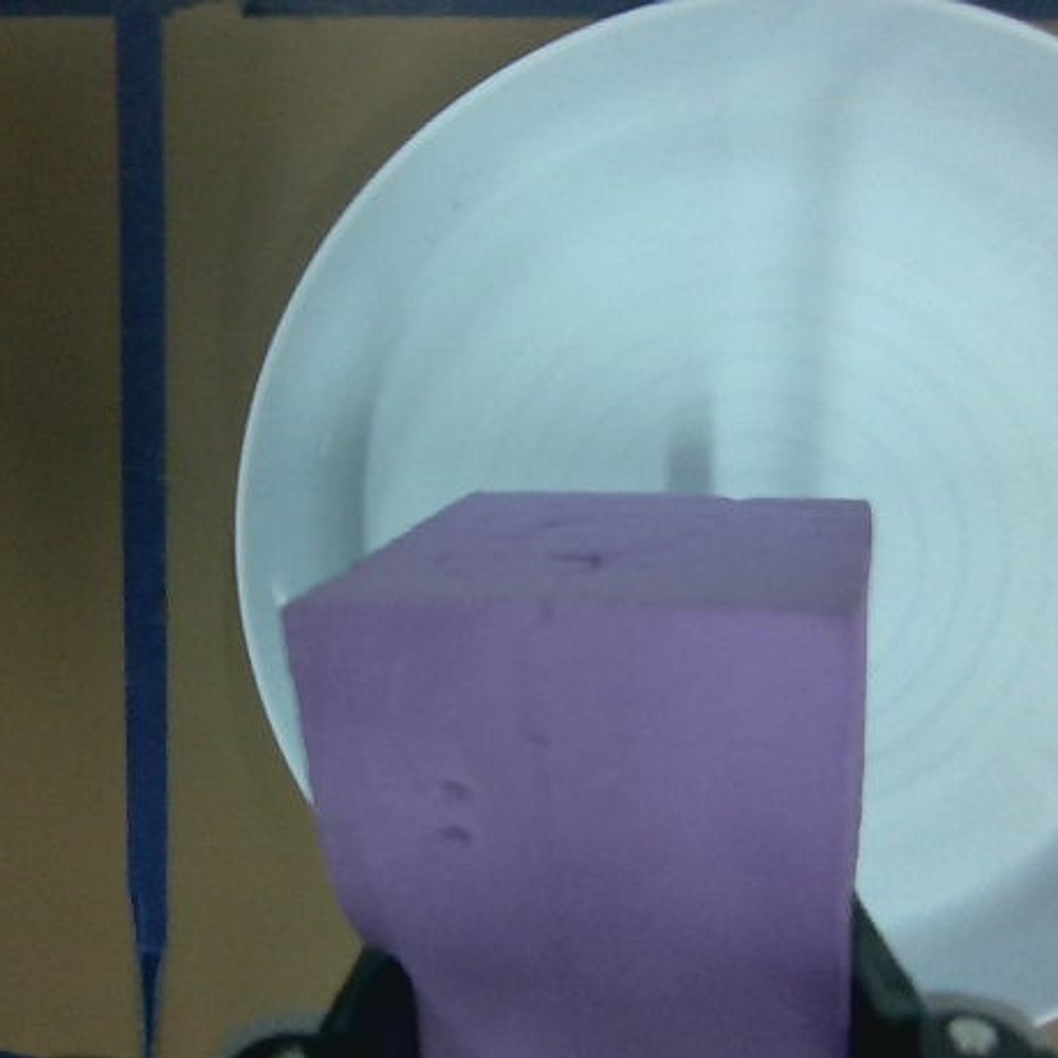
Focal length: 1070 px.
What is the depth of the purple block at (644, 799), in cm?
11.6
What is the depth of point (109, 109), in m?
0.208
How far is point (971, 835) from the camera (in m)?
0.199
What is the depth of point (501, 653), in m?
0.110
